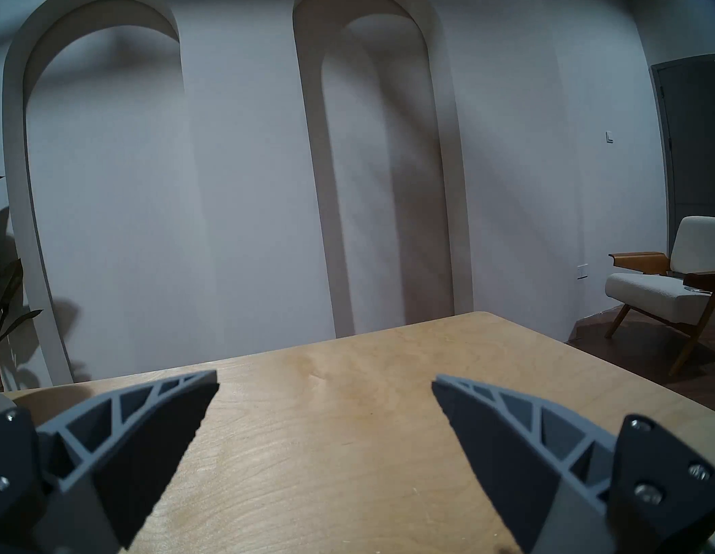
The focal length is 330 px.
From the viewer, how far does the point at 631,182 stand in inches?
113.34

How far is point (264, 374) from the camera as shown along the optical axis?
0.442 metres

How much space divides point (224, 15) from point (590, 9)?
3.428m

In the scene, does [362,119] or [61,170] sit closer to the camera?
[61,170]

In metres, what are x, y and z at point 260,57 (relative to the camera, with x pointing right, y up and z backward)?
(-0.416, 0.973, -1.346)

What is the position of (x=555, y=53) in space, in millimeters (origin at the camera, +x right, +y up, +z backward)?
(1372, 1515, -2032)

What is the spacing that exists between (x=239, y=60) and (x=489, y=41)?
4.761ft

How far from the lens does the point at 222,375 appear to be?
45.1 centimetres

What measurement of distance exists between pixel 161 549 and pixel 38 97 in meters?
1.960

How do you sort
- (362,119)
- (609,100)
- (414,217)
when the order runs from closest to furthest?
(362,119), (414,217), (609,100)

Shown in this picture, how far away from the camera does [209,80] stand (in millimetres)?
1286

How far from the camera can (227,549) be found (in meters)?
0.184

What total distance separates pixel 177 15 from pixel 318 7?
0.766 m

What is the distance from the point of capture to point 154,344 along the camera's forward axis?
147.9 centimetres

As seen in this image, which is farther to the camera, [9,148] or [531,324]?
[531,324]

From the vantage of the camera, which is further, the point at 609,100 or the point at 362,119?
the point at 609,100

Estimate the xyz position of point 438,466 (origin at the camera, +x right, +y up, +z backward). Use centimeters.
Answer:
(6.6, -14.9, -25.1)

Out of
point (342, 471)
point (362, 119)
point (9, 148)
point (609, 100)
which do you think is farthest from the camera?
point (609, 100)

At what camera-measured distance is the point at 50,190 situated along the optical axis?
4.040 feet

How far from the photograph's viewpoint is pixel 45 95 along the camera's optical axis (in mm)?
1161

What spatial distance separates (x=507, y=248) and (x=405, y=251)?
592 millimetres

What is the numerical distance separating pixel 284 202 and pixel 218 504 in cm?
135.6

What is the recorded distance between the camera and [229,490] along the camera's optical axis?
239 millimetres
